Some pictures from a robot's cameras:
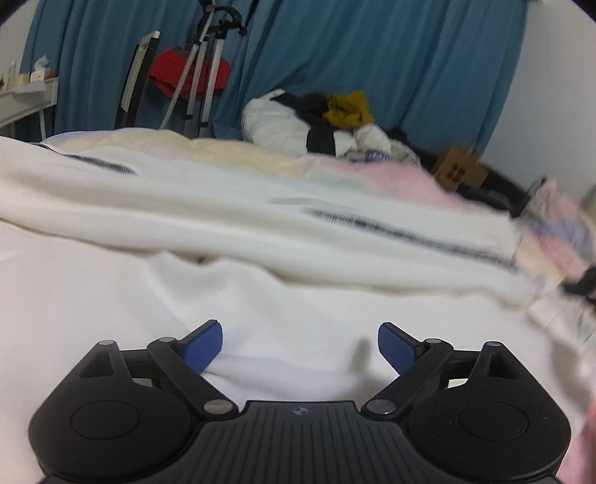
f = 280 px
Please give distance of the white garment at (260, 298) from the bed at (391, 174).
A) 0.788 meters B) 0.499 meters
B)

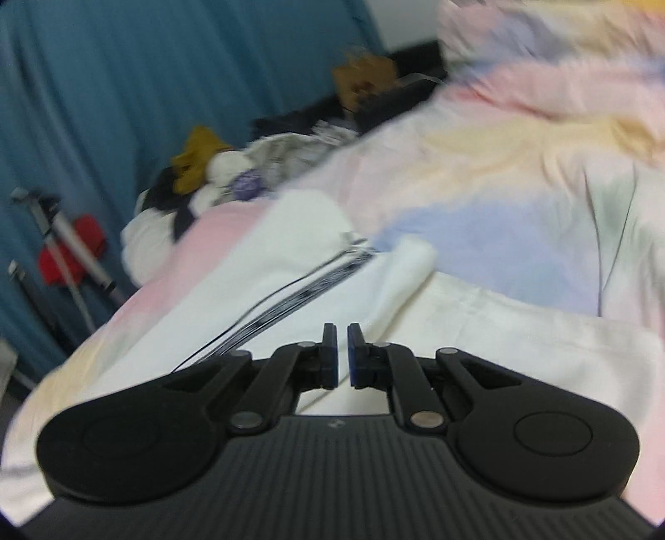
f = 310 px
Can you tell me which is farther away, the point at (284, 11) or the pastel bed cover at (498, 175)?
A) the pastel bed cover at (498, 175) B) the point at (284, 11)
B)

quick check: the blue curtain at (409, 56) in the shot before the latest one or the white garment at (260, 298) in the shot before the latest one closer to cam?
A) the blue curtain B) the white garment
B)

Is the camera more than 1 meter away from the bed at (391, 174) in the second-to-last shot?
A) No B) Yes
A)

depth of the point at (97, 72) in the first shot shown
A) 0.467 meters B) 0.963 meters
B)

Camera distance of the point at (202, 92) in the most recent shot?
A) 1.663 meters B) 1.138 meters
B)

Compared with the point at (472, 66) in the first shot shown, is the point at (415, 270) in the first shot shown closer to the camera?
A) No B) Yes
B)

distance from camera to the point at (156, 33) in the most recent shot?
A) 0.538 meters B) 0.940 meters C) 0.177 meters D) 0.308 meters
B)

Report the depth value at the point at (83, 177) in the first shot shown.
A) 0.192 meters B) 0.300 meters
A)

